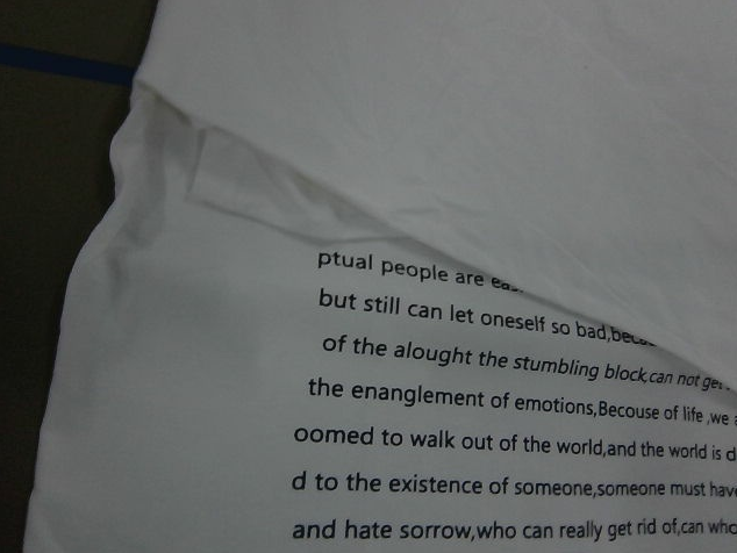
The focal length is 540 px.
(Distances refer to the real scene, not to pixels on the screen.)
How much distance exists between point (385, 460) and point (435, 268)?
91 mm

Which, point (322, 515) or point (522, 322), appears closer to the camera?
point (322, 515)

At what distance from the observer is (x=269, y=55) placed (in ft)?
0.83

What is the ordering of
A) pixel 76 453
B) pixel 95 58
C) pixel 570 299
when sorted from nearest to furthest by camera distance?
pixel 76 453
pixel 95 58
pixel 570 299

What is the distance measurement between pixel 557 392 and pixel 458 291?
7.2 centimetres

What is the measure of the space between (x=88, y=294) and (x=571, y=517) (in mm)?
243

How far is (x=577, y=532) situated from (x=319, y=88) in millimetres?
247

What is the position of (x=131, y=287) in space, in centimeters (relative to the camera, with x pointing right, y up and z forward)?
(-9.8, -0.5, 22.4)

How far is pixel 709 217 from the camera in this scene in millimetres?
306

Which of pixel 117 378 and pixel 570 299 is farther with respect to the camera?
pixel 570 299

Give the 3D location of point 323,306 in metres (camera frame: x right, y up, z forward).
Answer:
(-0.020, -0.013, 0.243)

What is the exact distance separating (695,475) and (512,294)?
141 mm

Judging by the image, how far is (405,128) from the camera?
0.873 ft

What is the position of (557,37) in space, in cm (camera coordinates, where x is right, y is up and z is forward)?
(10.3, 13.0, 29.5)

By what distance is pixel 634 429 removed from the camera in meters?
0.28

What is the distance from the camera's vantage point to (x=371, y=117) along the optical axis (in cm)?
26.2

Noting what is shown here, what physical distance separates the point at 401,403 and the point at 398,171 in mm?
110

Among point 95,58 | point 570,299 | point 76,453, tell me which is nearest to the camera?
point 76,453

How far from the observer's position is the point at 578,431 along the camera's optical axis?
0.27 meters

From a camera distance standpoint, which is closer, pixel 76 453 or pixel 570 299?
pixel 76 453

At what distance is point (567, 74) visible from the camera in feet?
0.96

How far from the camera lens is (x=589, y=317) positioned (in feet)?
0.91

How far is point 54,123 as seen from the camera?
0.23m
